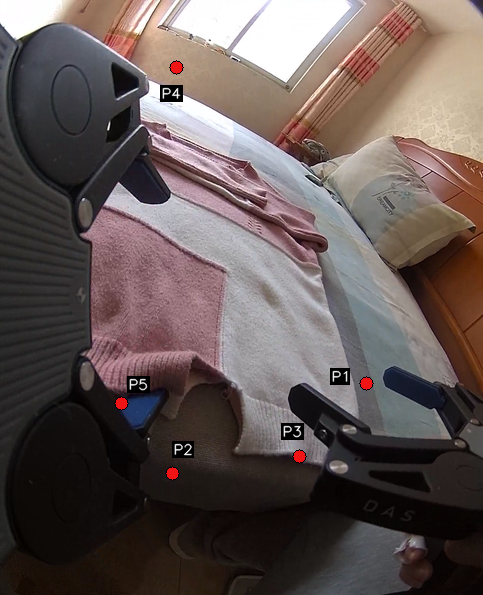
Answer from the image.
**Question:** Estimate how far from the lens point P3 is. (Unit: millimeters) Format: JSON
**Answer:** {"estimate_mm": 165}

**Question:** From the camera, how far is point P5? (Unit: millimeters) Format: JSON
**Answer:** {"estimate_mm": 117}

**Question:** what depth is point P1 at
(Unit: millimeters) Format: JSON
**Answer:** {"estimate_mm": 282}

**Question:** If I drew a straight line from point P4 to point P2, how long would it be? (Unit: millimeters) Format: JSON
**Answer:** {"estimate_mm": 2807}

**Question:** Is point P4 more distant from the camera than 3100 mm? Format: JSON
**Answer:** {"estimate": false}

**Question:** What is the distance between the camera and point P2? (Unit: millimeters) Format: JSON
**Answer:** {"estimate_mm": 130}

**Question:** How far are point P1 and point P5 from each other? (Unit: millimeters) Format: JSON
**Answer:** {"estimate_mm": 271}

